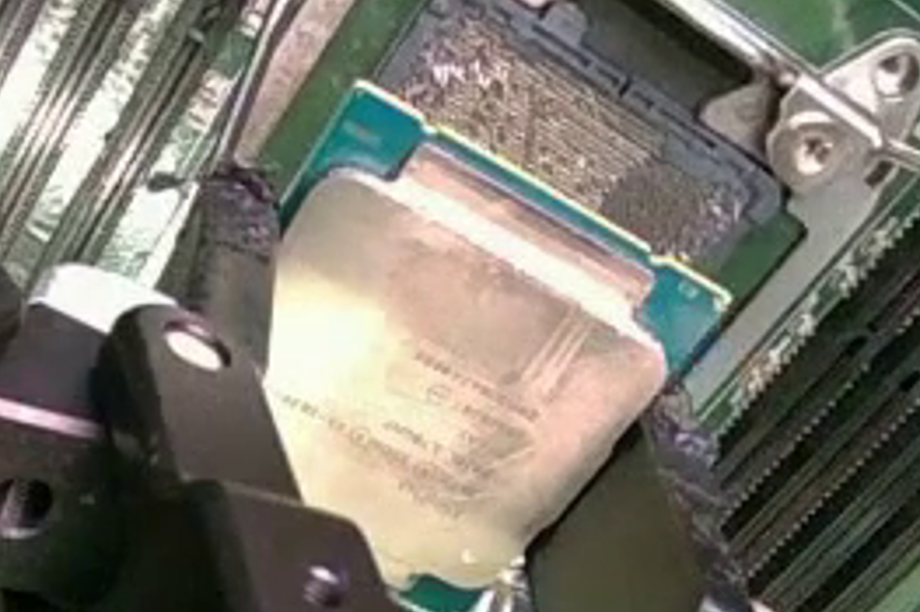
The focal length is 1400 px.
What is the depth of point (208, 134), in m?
0.172
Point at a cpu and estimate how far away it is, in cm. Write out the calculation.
Location: (432, 421)
Endpoints: (274, 263), (603, 464)
Apparent span = sqrt((603 - 274)^2 + (464 - 263)^2) = 386 px
Real span ≈ 4.2 cm
Distance from the camera = focal length * real span / apparent span = 1400 * 4.2 / 386 = 15.2 cm
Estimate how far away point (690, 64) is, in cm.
16.8
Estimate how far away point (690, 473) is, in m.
0.144
